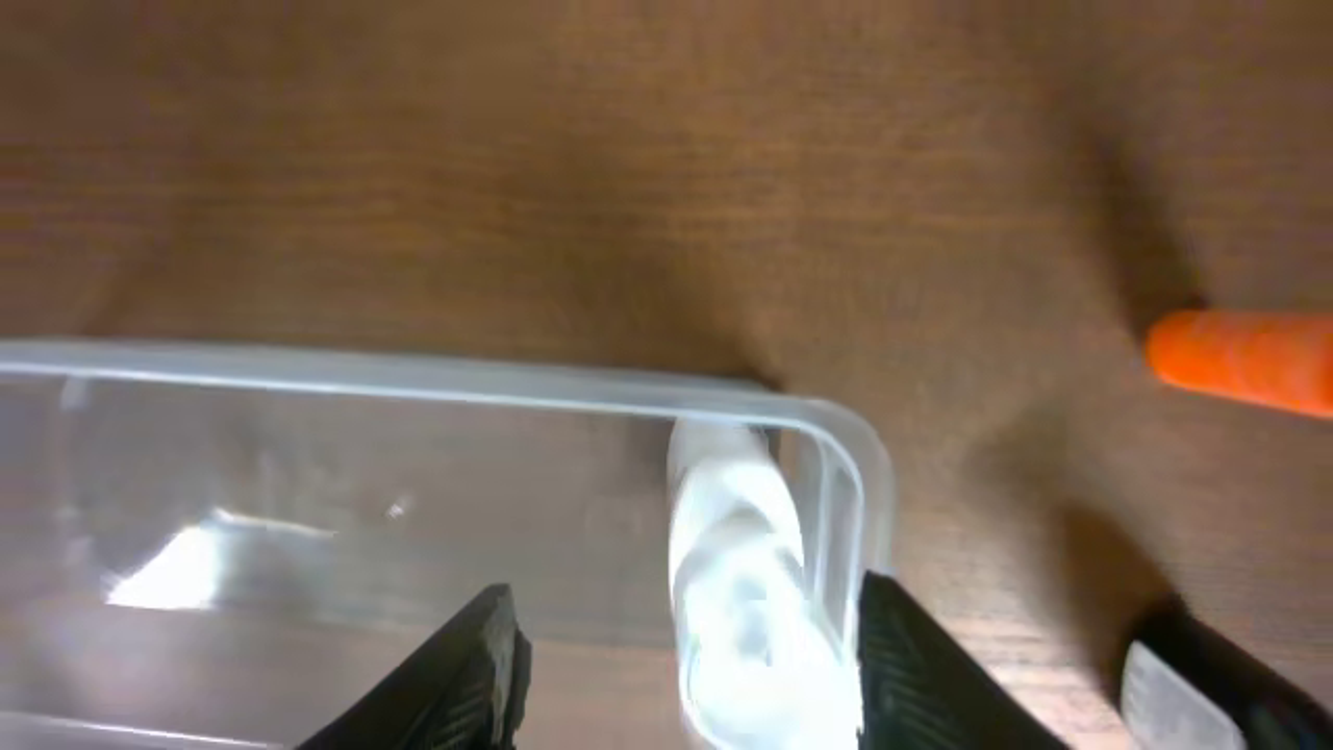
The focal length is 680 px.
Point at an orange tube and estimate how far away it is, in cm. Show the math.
Location: (1252, 357)
Endpoints: (1239, 399), (1242, 314)
Span in pixels = sqrt((1242 - 1239)**2 + (399 - 314)**2) = 85 px
True span ~ 2.6 cm
Depth = focal length * true span / span in pixels = 680 * 2.6 / 85 = 20.8 cm
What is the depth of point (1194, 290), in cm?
23.9
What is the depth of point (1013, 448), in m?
0.251
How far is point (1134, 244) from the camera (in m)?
0.239
